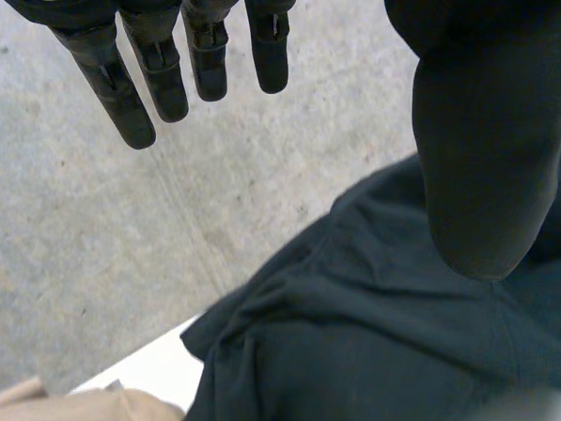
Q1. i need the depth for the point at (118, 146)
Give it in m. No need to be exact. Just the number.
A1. 0.59

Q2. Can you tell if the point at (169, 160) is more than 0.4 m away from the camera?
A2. yes

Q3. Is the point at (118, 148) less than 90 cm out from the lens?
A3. yes

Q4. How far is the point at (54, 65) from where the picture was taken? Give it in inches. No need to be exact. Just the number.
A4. 21

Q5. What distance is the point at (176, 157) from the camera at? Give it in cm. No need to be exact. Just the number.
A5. 63

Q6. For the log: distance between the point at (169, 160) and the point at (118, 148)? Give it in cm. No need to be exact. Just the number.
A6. 8

